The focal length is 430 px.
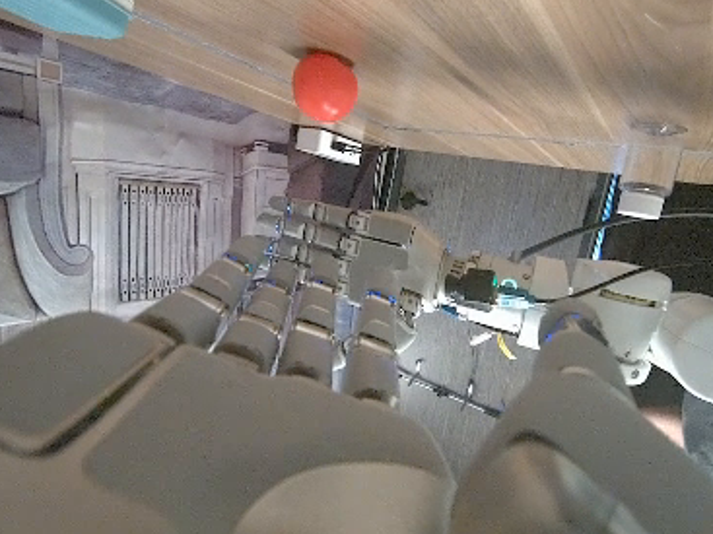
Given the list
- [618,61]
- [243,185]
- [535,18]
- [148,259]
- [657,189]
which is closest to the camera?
[535,18]

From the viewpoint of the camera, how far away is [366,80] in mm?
451

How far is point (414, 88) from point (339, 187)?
58.1 centimetres

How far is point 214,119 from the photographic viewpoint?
0.754 metres

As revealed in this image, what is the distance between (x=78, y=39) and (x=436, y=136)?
1.578ft

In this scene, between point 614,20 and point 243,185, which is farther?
point 243,185

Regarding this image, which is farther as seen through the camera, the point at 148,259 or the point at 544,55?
the point at 148,259

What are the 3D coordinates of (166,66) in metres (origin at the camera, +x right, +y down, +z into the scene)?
(-0.256, -0.250, 0.609)

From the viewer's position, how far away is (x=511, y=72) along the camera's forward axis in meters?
0.337

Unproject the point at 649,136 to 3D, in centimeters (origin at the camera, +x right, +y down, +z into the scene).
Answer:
(29.0, -11.8, 41.3)

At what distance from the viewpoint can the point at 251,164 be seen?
81.7cm

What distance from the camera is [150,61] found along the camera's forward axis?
593 mm

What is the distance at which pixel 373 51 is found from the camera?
0.360 metres

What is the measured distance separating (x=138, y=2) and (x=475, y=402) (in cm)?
147.2

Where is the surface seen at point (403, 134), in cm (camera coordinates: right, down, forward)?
(8.0, -20.2, 72.0)

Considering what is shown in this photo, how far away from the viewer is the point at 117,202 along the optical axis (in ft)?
2.174

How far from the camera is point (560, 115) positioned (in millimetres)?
414

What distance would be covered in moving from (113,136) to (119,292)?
0.213 m

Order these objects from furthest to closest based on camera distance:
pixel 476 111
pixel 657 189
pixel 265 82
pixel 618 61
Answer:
pixel 265 82, pixel 476 111, pixel 657 189, pixel 618 61

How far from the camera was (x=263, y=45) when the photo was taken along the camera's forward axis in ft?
1.361

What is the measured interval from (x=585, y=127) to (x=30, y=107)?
659mm

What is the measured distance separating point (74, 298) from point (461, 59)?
0.607 m

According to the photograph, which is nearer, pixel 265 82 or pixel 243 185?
pixel 265 82
